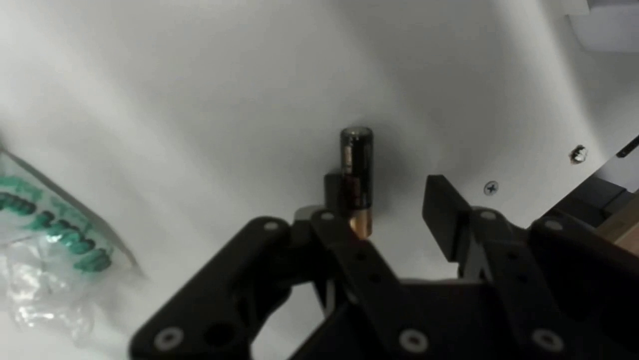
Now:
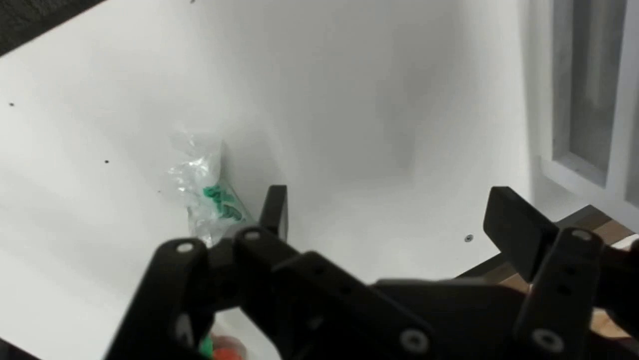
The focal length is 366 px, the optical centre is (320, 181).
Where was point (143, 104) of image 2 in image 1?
out of view
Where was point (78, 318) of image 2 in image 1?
out of view
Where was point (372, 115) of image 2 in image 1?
out of view
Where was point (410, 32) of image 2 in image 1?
out of view
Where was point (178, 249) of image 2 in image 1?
on the gripper
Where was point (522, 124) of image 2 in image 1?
out of view
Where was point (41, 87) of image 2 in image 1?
out of view
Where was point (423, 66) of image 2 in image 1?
out of view
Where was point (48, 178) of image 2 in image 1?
out of view
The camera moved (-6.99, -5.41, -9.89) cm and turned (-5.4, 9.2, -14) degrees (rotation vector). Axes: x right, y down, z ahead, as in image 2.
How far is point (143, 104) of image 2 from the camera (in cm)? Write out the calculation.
Match in image 1: out of view, so can't triangulate
Estimated depth ≈ 18.4 cm
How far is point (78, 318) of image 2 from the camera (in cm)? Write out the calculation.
Match in image 1: out of view, so can't triangulate
Estimated depth ≈ 23.5 cm
